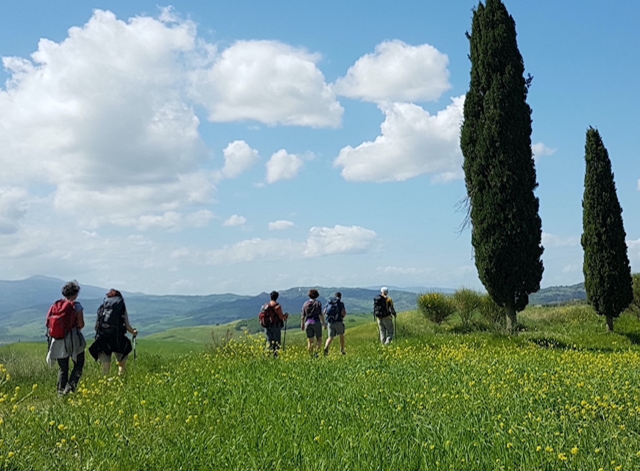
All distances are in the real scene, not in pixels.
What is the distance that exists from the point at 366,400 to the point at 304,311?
10.5m

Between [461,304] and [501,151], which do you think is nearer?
[501,151]

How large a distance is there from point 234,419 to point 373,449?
2009 mm

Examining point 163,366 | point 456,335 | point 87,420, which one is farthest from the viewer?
point 456,335

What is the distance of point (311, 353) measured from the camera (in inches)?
674

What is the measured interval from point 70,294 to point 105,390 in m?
2.67

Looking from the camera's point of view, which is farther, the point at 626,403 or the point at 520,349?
the point at 520,349

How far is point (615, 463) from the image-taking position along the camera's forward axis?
532cm

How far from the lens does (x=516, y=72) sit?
2416 centimetres

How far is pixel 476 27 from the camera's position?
24928mm

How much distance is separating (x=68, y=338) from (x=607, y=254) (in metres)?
22.8

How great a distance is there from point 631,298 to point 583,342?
5449 mm

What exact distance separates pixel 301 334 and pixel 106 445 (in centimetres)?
4021

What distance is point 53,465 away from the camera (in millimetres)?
5862

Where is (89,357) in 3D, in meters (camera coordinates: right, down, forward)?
(-7.24, 3.83, 19.27)

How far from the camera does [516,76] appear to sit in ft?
79.1

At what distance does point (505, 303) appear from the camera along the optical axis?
2399 cm

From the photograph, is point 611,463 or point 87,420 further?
point 87,420

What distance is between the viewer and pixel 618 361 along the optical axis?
13.1 m

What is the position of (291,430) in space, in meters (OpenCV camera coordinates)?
(-0.31, 2.13, 6.65)

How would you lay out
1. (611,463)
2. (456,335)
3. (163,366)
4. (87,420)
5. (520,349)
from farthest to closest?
(456,335) > (520,349) > (163,366) > (87,420) > (611,463)

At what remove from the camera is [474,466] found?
5455 mm

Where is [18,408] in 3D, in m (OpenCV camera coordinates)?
(-3.97, 2.26, 8.13)
